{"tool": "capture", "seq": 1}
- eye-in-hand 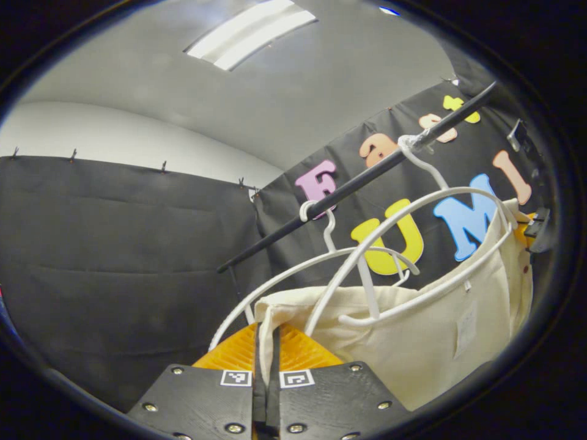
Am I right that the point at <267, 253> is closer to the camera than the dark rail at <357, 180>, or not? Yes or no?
no
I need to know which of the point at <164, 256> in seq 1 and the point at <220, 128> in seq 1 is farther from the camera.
Farther: the point at <220, 128> in seq 1
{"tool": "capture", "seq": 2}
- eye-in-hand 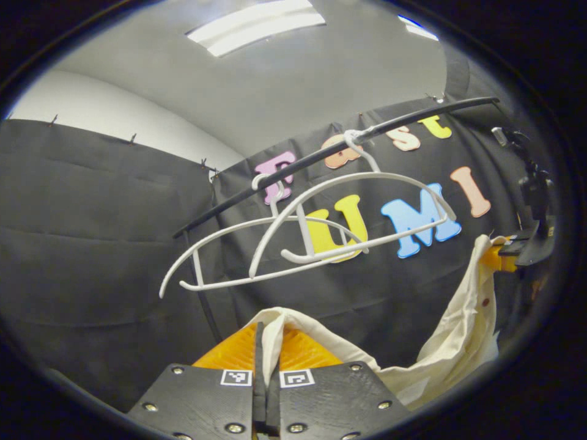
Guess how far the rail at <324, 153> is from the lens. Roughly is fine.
Roughly 32 cm.
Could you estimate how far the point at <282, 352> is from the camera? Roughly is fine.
It's 10 cm away.
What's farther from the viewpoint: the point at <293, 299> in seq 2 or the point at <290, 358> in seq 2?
Probably the point at <293, 299> in seq 2.
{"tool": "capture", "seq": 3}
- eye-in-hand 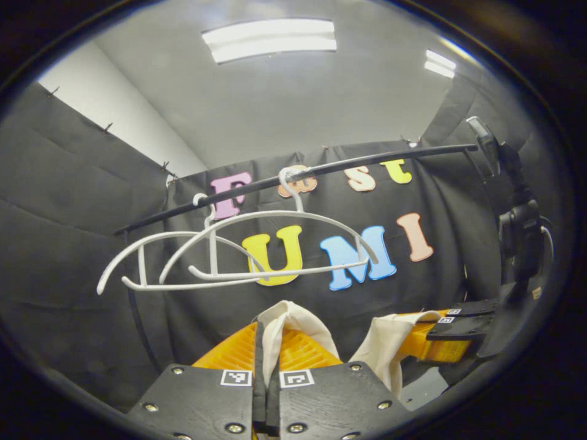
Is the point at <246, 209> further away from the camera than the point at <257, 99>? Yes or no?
no
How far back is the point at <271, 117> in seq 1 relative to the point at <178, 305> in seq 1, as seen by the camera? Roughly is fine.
By about 128 cm.
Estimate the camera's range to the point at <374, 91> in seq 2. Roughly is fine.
The point at <374, 91> in seq 2 sits about 175 cm away.
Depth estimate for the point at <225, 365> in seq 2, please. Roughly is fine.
8 cm.
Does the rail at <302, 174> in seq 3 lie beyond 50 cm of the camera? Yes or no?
no
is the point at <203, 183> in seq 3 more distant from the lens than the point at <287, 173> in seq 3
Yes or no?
yes
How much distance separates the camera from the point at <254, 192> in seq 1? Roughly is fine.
That's 155 cm.
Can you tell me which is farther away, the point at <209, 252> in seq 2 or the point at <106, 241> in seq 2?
That's the point at <209, 252> in seq 2.
